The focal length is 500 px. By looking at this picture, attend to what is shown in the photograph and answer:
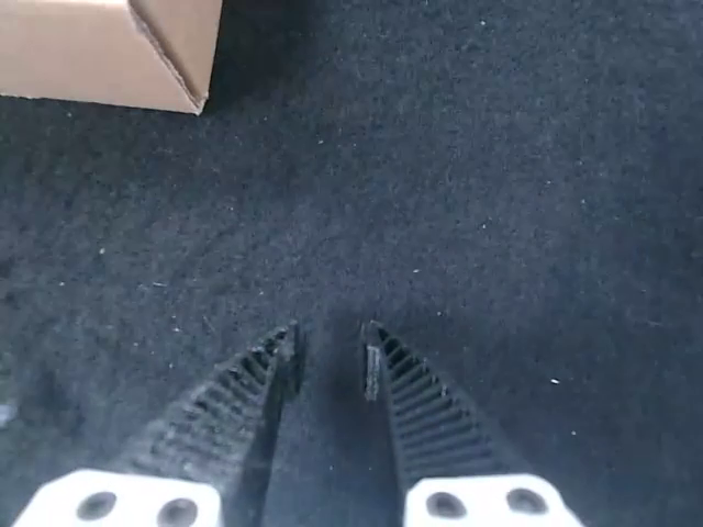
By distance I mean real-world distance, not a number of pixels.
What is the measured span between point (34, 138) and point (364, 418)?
0.127 metres

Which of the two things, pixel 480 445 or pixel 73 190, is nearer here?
pixel 480 445

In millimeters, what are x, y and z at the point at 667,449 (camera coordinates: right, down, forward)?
(86, 51, 132)

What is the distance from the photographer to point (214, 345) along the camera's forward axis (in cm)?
14.1

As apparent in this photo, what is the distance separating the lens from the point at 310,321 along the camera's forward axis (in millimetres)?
141

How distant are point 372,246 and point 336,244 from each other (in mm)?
10

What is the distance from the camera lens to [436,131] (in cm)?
14.5

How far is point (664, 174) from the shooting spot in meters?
0.140

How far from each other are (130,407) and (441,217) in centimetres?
10.3

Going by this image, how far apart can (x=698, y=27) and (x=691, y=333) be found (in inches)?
3.48

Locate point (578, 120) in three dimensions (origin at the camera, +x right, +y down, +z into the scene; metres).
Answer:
(0.067, -0.040, 0.143)

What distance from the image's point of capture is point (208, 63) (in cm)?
14.5

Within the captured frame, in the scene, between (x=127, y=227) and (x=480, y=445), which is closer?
(x=480, y=445)

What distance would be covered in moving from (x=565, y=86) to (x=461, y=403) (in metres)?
0.100

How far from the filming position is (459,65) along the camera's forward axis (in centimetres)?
14.7

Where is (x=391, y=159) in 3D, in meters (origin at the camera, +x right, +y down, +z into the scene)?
(0.014, -0.029, 0.145)

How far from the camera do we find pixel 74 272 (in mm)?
145

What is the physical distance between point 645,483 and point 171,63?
6.38 inches

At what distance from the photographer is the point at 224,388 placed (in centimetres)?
10.1

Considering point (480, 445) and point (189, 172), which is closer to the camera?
point (480, 445)

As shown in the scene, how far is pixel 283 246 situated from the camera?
144mm
